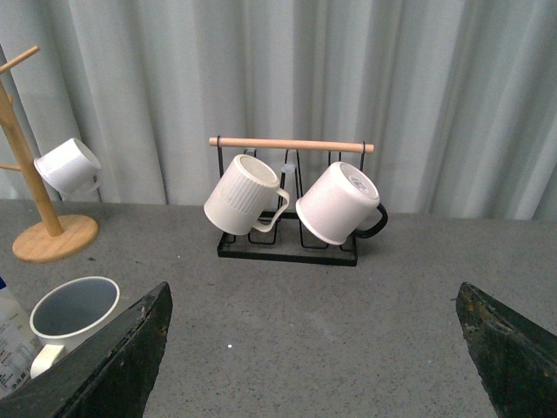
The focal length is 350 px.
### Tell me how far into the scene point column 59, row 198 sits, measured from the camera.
Around 73.7 cm.

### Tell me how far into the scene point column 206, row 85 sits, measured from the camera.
Around 58.5 cm.

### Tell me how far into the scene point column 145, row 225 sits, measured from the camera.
Around 65.3 cm.

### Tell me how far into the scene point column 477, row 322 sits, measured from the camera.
Around 8.9 cm.

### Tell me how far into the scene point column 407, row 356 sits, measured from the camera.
Around 40.5 cm.

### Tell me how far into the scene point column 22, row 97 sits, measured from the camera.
Around 59.6 cm.

